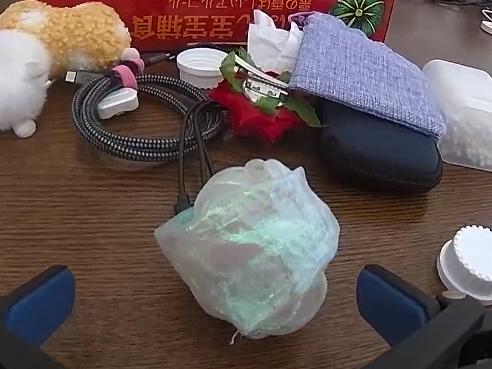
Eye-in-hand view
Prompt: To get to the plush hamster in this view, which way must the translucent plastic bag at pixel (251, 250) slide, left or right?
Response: Left.

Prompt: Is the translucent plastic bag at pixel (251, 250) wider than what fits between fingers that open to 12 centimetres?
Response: No.

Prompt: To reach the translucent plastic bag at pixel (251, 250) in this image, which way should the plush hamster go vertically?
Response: Down.

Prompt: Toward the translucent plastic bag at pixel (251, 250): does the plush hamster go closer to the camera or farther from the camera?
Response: Closer.

